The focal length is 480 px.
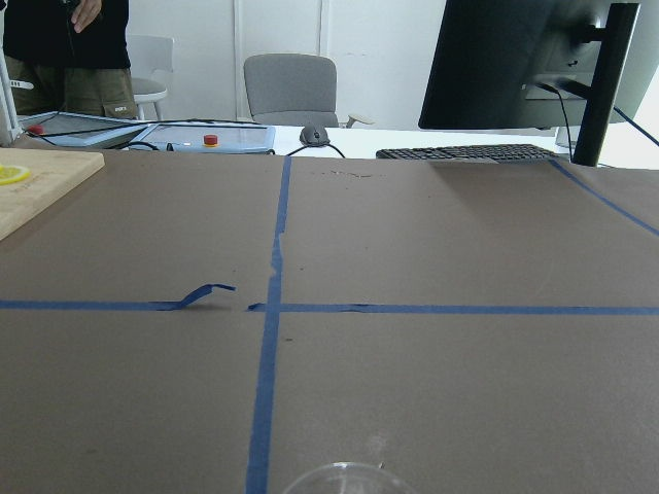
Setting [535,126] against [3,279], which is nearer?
[3,279]

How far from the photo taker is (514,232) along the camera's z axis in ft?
1.616

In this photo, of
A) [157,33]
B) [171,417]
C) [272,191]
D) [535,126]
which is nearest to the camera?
[171,417]

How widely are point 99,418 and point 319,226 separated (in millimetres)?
278

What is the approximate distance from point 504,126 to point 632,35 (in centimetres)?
22.3

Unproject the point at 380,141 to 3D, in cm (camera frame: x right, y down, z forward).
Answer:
(12.9, -27.1, 123.9)

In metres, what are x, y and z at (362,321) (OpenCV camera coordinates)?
(0.022, 0.053, 0.333)

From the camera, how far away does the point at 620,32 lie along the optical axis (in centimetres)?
70.3

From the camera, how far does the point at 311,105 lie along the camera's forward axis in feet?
7.150

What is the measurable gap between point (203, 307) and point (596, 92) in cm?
71.2

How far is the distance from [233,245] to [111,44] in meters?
1.417

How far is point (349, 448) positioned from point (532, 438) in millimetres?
96

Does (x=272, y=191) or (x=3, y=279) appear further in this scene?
(x=272, y=191)

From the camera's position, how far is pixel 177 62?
2381mm

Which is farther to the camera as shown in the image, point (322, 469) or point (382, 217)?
point (382, 217)

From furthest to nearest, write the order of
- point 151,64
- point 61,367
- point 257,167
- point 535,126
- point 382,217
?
point 151,64 > point 535,126 > point 257,167 > point 382,217 > point 61,367

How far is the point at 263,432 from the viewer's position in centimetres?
24.0

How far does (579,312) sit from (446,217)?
0.188 metres

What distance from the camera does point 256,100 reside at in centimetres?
207.6

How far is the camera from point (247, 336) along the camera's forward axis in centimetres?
31.1

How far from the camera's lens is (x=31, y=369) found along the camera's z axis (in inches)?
10.67

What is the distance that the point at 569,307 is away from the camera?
0.365m

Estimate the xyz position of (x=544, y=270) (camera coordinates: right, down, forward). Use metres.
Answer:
(0.188, 0.022, 0.419)
